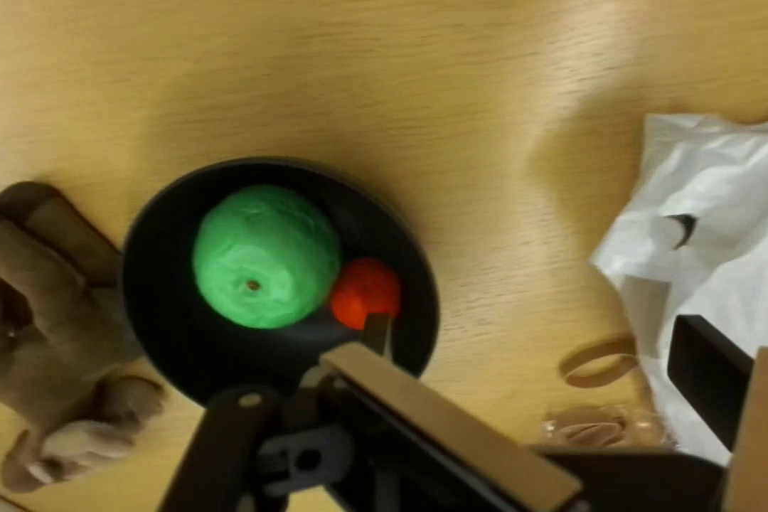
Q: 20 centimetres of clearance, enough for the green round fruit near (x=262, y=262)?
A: Yes.
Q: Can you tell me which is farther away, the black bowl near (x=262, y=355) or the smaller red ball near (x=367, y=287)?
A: The black bowl is deeper.
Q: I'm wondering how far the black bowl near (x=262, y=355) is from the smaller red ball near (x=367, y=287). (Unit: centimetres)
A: They're about 10.1 centimetres apart.
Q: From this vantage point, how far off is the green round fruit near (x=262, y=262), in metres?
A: Estimated at 0.263 metres.
